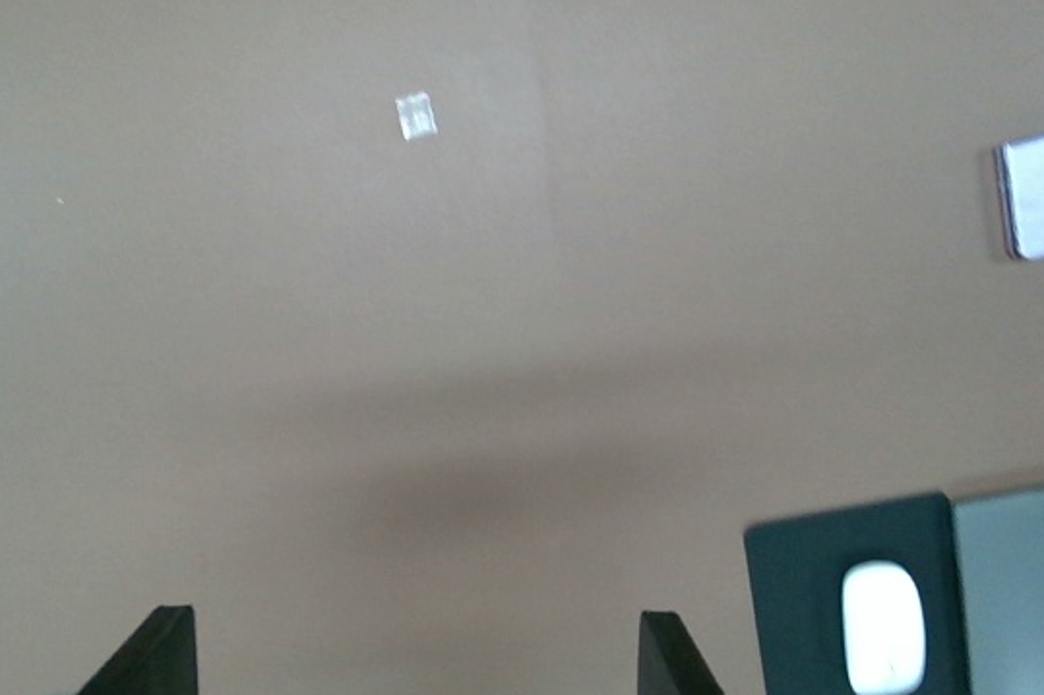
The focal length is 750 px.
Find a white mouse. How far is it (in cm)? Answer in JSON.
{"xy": [882, 628], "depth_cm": 58.6}
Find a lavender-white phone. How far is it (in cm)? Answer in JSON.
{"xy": [1043, 196], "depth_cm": 54.1}
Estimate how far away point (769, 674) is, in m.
0.61
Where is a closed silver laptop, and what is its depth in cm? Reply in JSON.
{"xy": [1023, 606], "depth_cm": 58.2}
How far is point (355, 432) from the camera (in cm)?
59.3
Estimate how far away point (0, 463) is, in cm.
60.7
